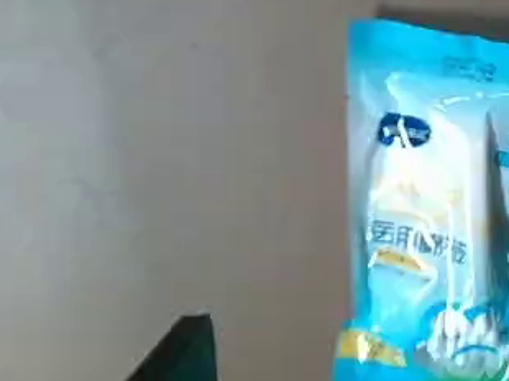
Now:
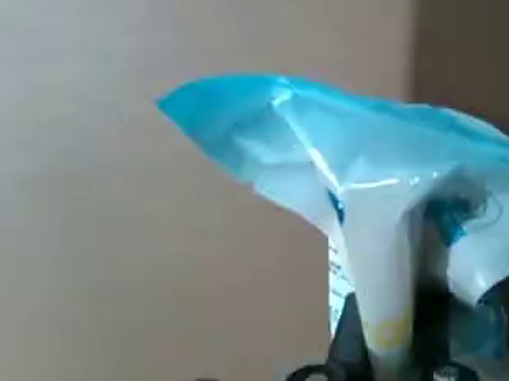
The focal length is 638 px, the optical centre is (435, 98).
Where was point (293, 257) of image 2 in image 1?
[274, 243]
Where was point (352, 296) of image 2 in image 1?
moved
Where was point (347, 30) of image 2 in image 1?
[306, 70]
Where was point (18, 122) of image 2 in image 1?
[84, 146]
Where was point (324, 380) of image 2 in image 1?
on the gripper
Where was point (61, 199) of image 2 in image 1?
[108, 205]
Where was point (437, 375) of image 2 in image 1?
on the gripper
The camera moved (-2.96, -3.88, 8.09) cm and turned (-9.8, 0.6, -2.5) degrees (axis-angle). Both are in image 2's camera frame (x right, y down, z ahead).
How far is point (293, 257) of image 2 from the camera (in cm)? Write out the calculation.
Same point in image 1: (274, 243)
Lens distortion: small
With the camera's turn undone = (274, 243) rotated by (9.8, -0.6, 2.5) degrees = (267, 125)
Parallax in y = 125 - 257 = -132 px
Pixels from centre = 125 - 98 = 27 px
Depth = (focal length × move down - pixels from centre × move ahead) / parallax = (638 × (-3.88) - 27 × 8.09) / (-132) = (-2475.44 - 218.43) / (-132) = -2693.87 / (-132) = 20.4 cm
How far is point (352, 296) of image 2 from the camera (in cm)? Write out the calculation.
Same point in image 1: it moved, so can't triangulate
Estimated depth ≈ 14.2 cm
